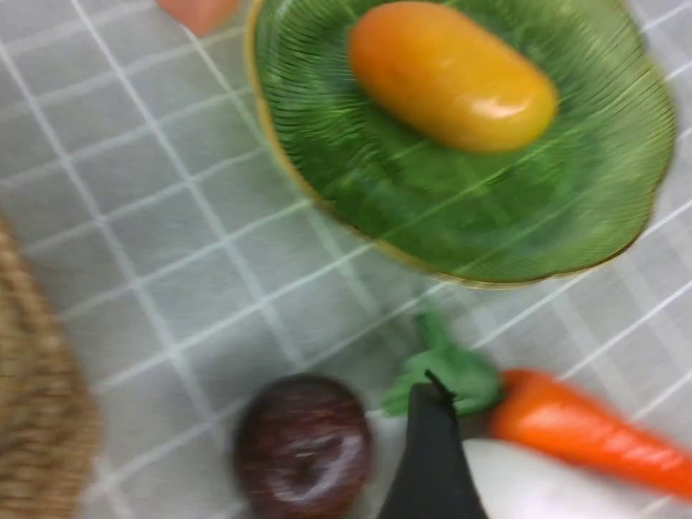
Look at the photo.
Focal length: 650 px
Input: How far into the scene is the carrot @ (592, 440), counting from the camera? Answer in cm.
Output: roughly 29.9 cm
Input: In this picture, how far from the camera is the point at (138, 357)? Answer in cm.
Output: roughly 30.5 cm
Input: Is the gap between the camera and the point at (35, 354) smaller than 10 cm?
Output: nope
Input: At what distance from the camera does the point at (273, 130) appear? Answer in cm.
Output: roughly 32.9 cm
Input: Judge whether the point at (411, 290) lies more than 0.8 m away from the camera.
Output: nope
